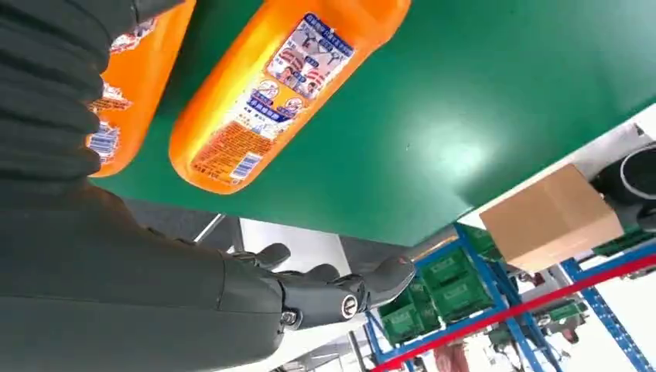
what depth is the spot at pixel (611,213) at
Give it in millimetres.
558 millimeters
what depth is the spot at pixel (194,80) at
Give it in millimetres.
294 millimeters
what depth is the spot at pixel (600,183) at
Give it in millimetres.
652 millimeters
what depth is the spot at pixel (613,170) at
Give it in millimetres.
623 millimeters
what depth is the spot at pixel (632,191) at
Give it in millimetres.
596 millimeters
